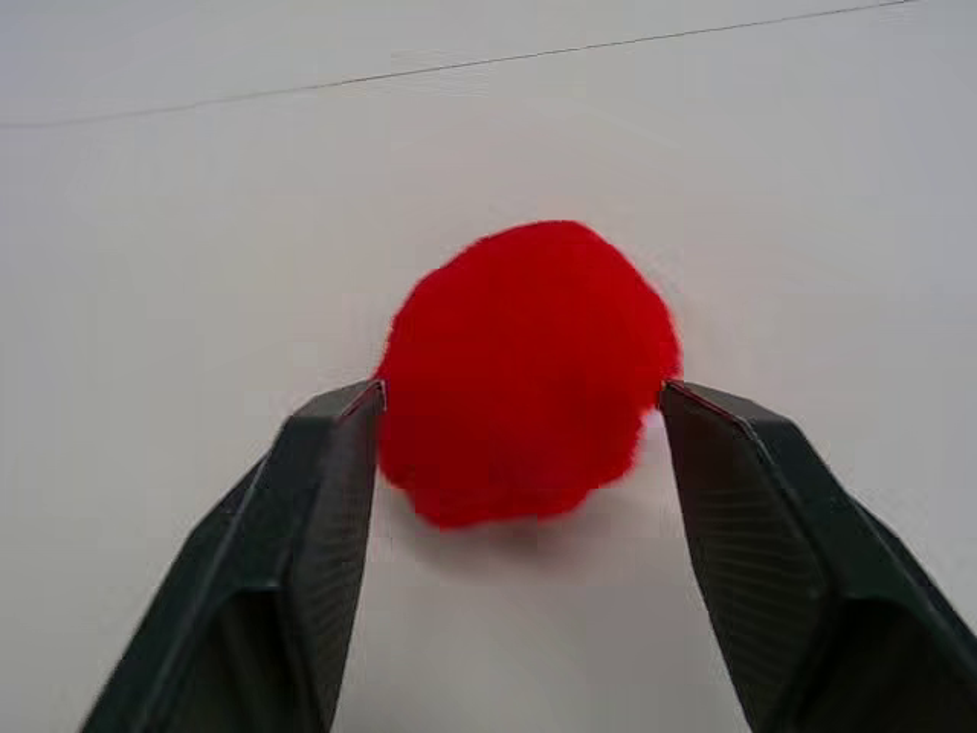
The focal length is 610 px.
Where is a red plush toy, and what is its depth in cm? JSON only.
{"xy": [525, 367], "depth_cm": 10.5}
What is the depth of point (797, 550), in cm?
6.0
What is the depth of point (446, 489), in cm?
10.8
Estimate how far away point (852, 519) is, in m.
0.060
